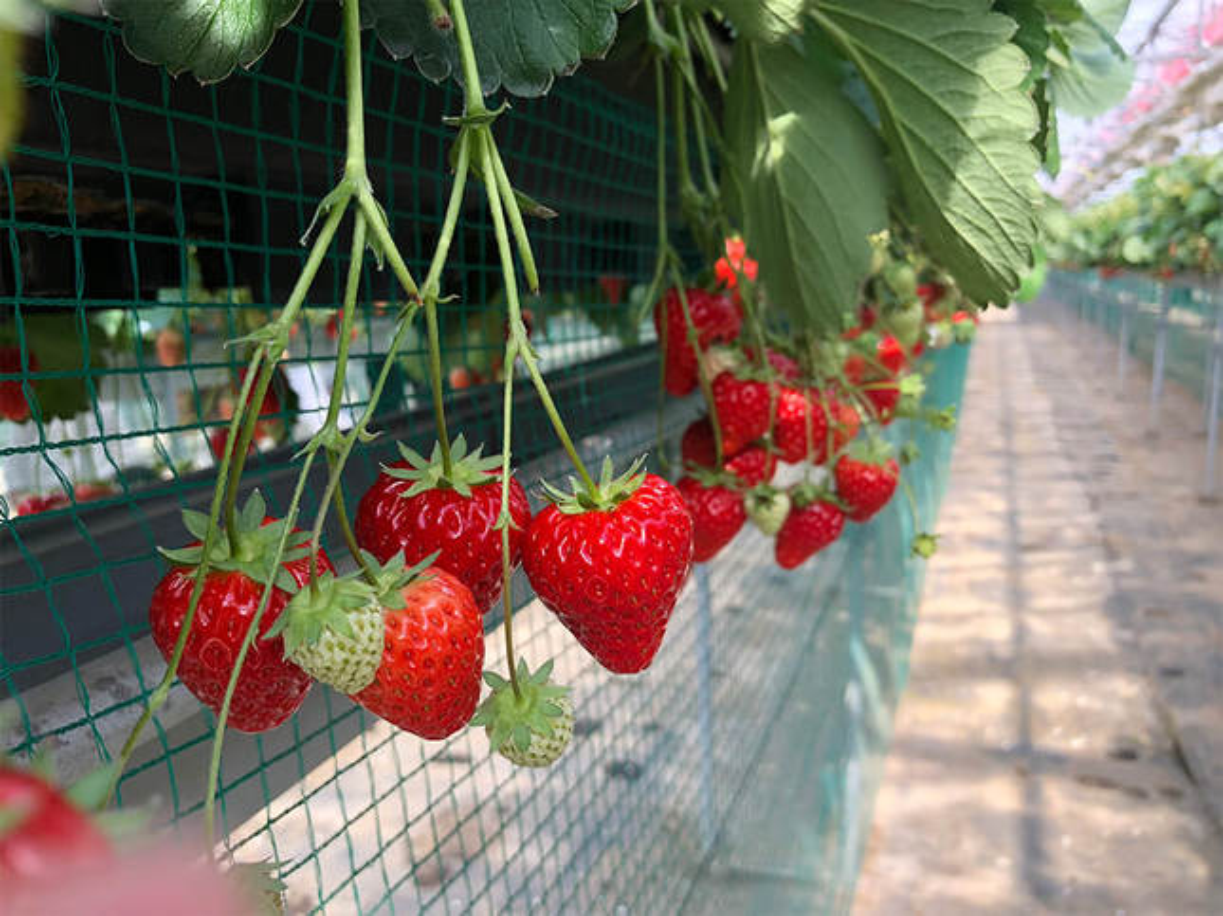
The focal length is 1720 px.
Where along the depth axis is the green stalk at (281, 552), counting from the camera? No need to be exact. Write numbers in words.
Thirteen inches
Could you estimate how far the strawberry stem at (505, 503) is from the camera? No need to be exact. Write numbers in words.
Fourteen inches
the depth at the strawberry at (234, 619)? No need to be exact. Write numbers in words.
Fourteen inches
